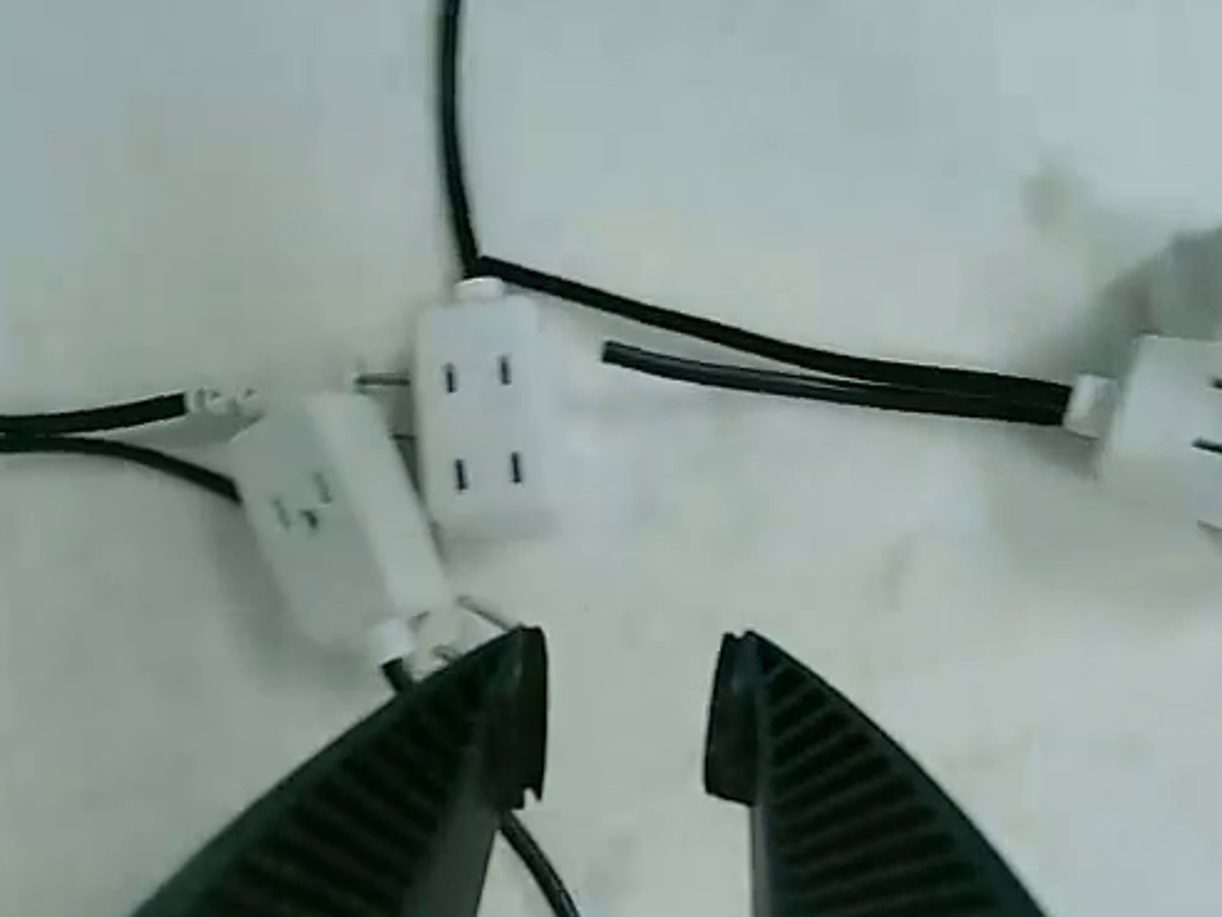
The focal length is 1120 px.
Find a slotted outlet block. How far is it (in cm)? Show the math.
Position in the image: (490, 411)
Endpoints: (419, 414), (558, 402)
Size in pixels = sqrt((558 - 419)^2 + (414 - 402)^2) = 140 px
Actual size ≈ 2.9 cm
Depth = focal length * actual size / size in pixels = 1120 * 2.9 / 140 = 23.2 cm
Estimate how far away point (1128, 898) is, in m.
0.22
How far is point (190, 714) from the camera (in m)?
0.25
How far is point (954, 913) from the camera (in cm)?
8.9
